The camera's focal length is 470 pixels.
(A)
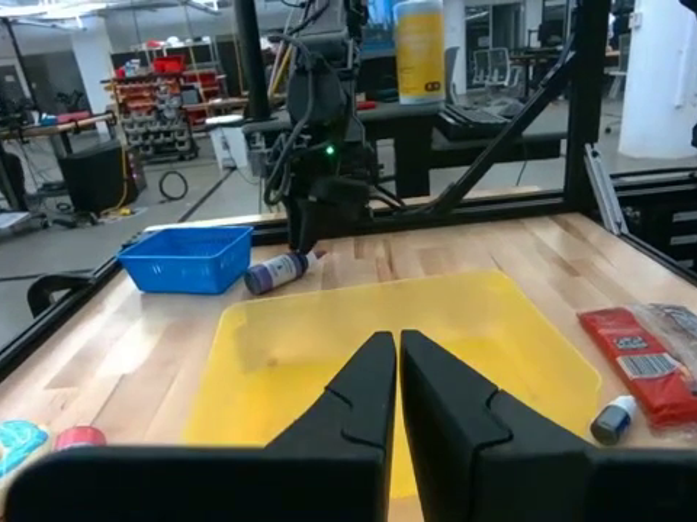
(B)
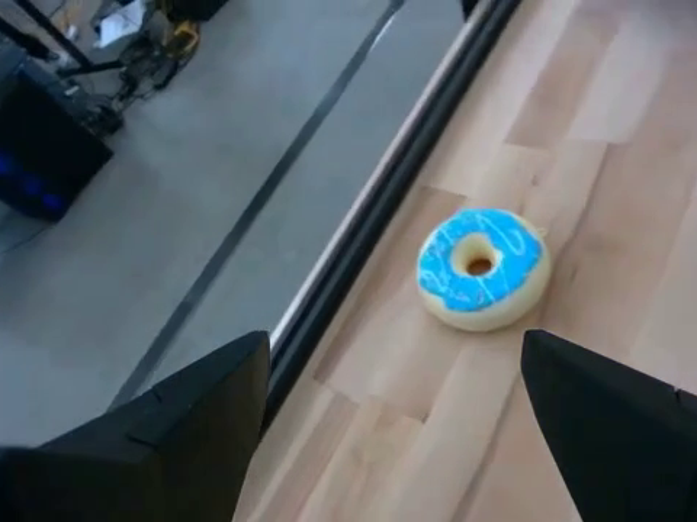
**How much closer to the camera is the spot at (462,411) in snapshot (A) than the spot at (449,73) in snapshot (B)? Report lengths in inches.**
13.0 inches

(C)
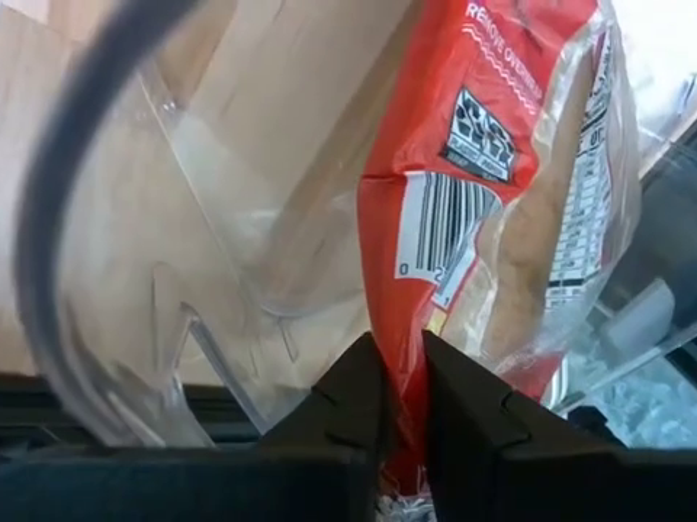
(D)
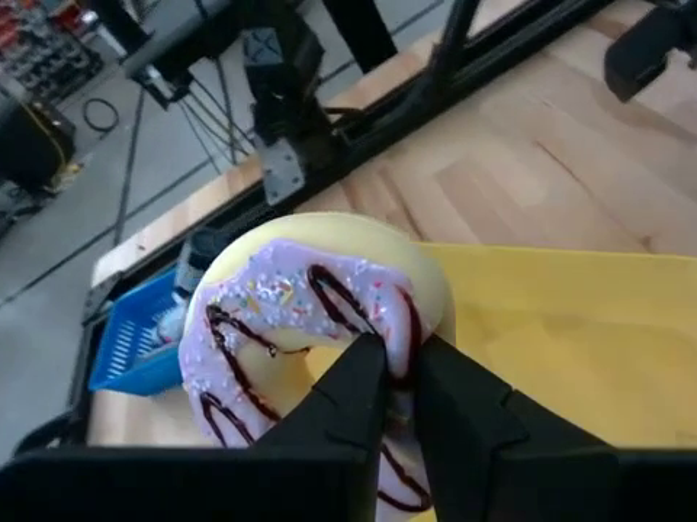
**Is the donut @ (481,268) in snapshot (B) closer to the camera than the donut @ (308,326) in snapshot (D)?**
no

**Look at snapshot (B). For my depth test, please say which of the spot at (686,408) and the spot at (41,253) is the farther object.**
the spot at (41,253)

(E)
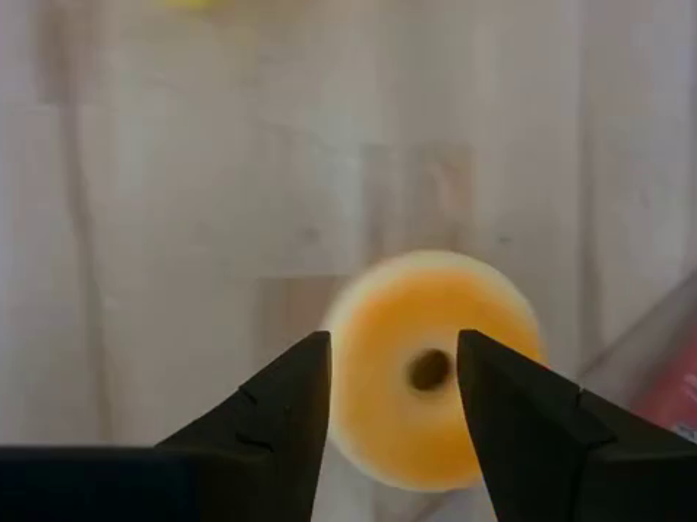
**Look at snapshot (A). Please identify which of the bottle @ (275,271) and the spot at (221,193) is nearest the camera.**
the bottle @ (275,271)

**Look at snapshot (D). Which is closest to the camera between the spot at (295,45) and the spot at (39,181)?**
the spot at (295,45)

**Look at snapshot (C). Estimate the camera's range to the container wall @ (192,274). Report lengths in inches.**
6.4 inches

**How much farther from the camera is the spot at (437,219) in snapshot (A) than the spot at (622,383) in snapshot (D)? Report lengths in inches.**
19.0 inches

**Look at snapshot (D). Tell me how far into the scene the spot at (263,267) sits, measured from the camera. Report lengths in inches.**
4.3 inches

